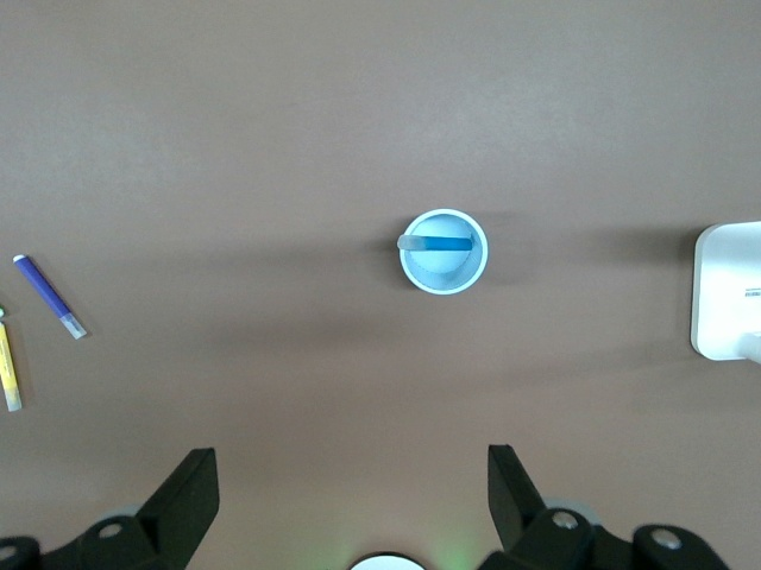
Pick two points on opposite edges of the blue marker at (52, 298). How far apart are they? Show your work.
Actual span ≈ 13.2 cm
Edges: (18, 255), (82, 336)
Span in pixels = √((82 − 18)² + (336 − 255)²) = 103 px
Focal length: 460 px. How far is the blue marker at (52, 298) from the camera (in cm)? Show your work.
Distance from the camera = focal length × actual span ÷ span in pixels = 460 × 13.2 ÷ 103 = 59.0 cm
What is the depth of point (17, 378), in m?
0.66
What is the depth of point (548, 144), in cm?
53.7
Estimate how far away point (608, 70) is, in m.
0.52
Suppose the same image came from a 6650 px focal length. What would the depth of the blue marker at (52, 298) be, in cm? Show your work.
Distance from the camera = focal length × actual span ÷ span in pixels = 6650 × 13.2 ÷ 103 = 852.2 cm
